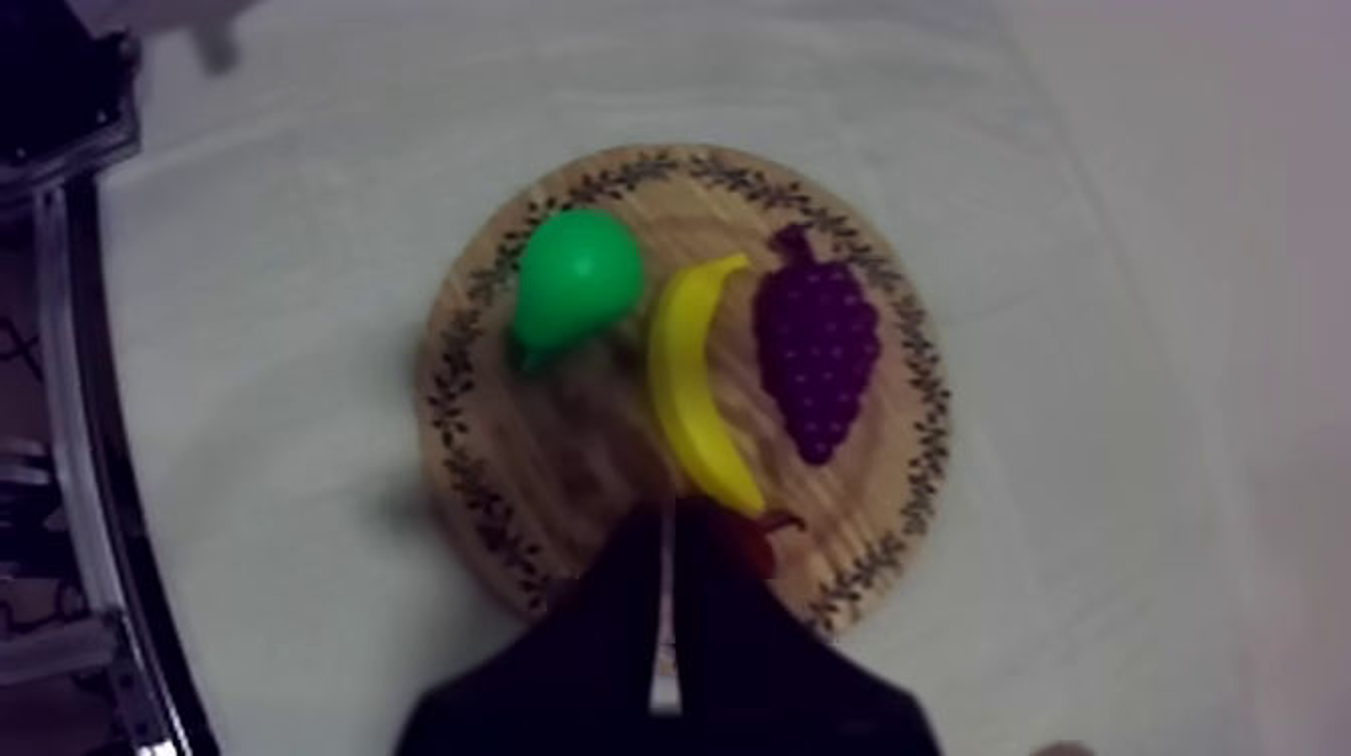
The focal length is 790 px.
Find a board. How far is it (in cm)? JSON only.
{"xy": [584, 451], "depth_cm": 41.5}
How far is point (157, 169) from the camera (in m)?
0.38
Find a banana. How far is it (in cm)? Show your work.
Pixel: (694, 411)
Edges: (694, 267), (711, 497)
Size in the image = sqrt((711 - 694)^2 + (497 - 267)^2) = 231 px
True size ≈ 12.3 cm
Depth = focal length * true size / size in the image = 790 * 12.3 / 231 = 42.1 cm
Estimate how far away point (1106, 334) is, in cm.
51.0
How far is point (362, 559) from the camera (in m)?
0.38
